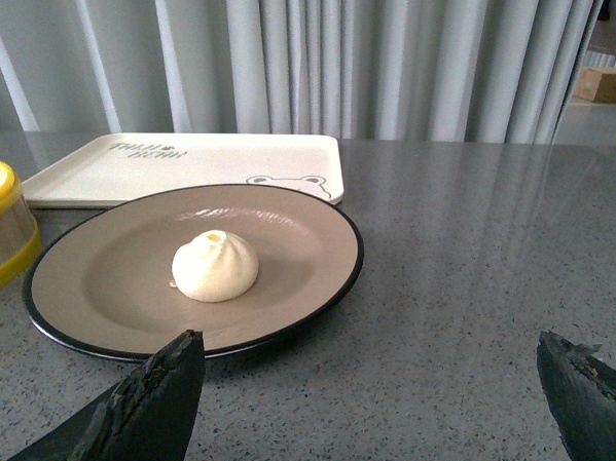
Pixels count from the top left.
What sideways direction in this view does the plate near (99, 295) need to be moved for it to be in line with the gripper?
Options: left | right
right

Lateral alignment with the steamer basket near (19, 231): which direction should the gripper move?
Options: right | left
left

